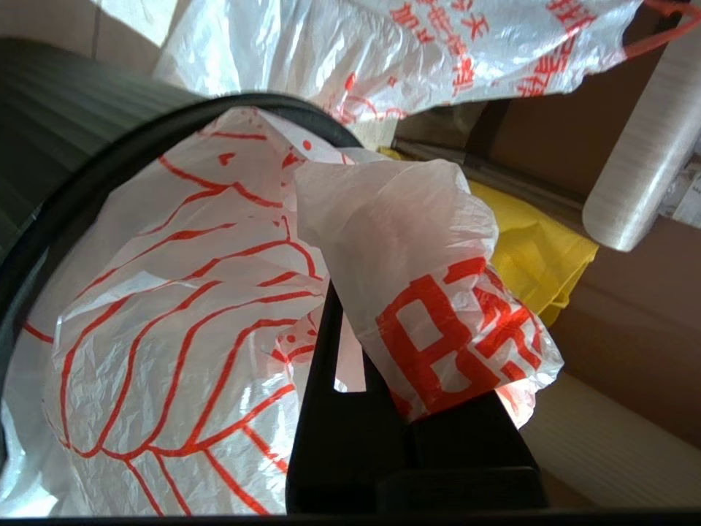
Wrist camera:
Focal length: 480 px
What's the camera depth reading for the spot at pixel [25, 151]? roughly 17.6 cm
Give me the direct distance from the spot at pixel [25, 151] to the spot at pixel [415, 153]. roughly 65.9 cm
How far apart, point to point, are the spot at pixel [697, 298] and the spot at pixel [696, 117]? roughly 42.4 cm
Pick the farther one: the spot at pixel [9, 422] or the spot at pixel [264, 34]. the spot at pixel [264, 34]
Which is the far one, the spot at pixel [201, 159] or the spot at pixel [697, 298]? the spot at pixel [697, 298]
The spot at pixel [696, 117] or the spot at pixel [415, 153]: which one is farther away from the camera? the spot at pixel [415, 153]
